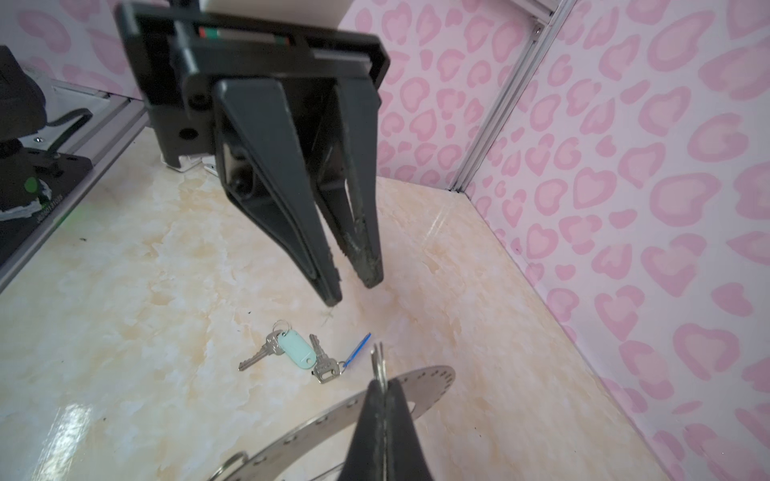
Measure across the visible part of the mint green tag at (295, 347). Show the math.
Real size ≈ 4.8 cm
Edges: (281, 333), (313, 365)
Apparent size = √((313 - 281)² + (365 - 333)²) = 45 px
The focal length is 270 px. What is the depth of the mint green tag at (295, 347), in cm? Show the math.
Distance from the camera = focal length · real size / apparent size = 270 · 4.8 / 45 = 28.8 cm
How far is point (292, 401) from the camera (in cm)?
25.8
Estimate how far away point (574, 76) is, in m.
0.54
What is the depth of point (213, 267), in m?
0.33
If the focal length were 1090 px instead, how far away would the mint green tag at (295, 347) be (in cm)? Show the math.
Distance from the camera = focal length · real size / apparent size = 1090 · 4.8 / 45 = 116.3 cm
